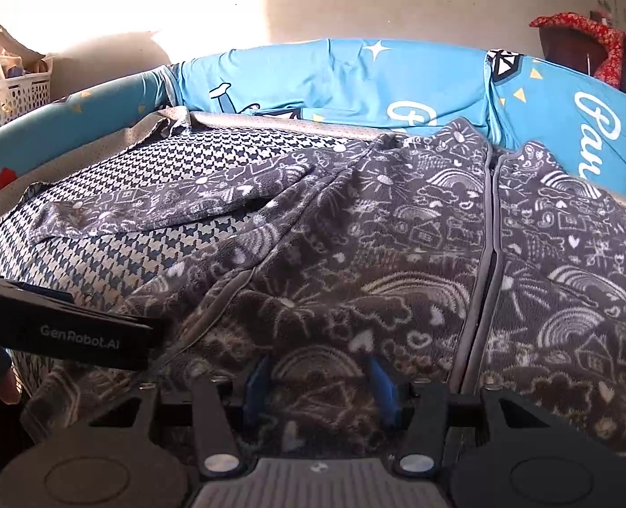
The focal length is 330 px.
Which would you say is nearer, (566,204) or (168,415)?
(168,415)

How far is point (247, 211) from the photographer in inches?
12.49

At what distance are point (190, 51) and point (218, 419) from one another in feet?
3.297

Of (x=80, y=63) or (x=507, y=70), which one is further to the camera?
(x=80, y=63)

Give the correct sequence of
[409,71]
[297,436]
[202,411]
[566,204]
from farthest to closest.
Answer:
[409,71] → [566,204] → [297,436] → [202,411]

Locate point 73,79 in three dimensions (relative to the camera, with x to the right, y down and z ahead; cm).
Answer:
(-67.7, -51.9, 66.4)

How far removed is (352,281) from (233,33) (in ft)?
3.039

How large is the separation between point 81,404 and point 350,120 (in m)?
0.503

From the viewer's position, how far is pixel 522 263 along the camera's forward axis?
19.5 centimetres

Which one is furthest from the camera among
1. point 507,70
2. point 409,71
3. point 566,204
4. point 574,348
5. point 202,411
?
point 409,71

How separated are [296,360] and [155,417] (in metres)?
0.088

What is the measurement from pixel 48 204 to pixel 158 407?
40.2cm

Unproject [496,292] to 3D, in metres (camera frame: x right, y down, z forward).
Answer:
(0.110, 0.021, 0.177)

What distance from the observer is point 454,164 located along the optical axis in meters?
0.348

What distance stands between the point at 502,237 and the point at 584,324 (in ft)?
0.357

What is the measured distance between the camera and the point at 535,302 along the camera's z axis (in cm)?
16.5

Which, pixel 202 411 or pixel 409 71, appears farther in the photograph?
pixel 409 71

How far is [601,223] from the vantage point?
235mm

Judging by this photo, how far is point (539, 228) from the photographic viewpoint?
0.249m

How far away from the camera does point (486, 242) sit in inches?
9.32

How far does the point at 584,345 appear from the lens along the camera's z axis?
134 mm

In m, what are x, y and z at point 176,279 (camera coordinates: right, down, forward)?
(-0.089, 0.015, 0.205)

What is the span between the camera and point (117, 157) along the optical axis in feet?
1.761
